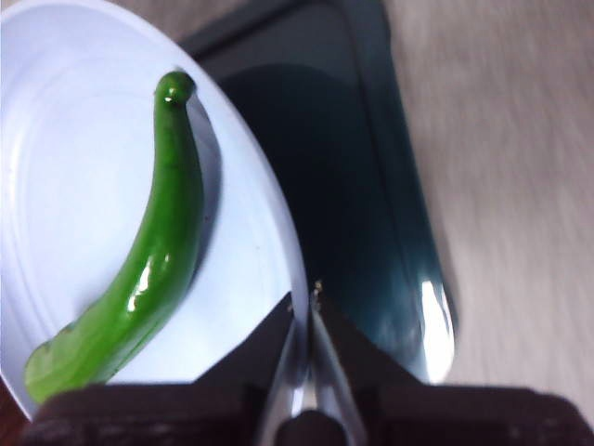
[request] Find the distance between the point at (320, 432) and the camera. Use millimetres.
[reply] 67 mm
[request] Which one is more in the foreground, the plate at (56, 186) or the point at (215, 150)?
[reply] the point at (215, 150)
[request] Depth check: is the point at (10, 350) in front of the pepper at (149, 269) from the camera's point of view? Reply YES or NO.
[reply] NO
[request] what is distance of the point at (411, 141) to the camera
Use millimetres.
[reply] 161 mm
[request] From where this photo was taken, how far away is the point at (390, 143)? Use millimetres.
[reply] 161 mm
